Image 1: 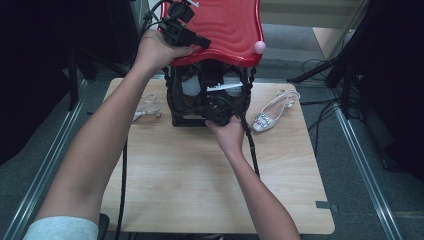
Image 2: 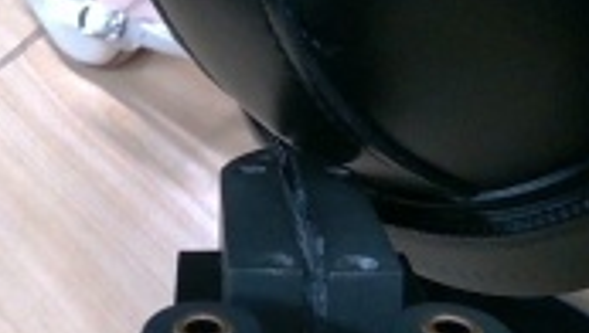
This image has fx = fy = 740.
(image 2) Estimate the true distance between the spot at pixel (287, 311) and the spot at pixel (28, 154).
Around 0.295 meters.

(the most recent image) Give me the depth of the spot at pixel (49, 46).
0.394 meters from the camera.

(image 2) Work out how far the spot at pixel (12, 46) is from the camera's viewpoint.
Somewhere near 0.403 meters.

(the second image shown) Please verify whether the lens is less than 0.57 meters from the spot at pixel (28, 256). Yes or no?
Yes

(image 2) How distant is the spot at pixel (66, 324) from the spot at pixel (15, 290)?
Estimated: 0.034 meters.

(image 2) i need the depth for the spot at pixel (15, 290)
Close to 0.303 meters.

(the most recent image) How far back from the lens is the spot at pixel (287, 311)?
0.083 meters.

